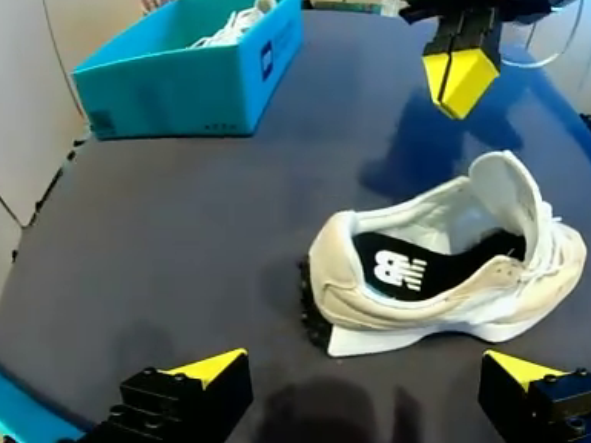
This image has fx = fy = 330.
Which one is more distant from the lens: the surface at (590, 95) or the surface at (316, 429)? the surface at (590, 95)
How far back from the lens is the surface at (581, 83)? 145.2 cm
Which of these is closer to the viewer: the surface at (220, 187) or the surface at (527, 189)? the surface at (527, 189)
How much is the distance from the surface at (527, 189) to the surface at (378, 353)? 17.9 cm
distance from camera to the surface at (458, 391)? 22.3 cm
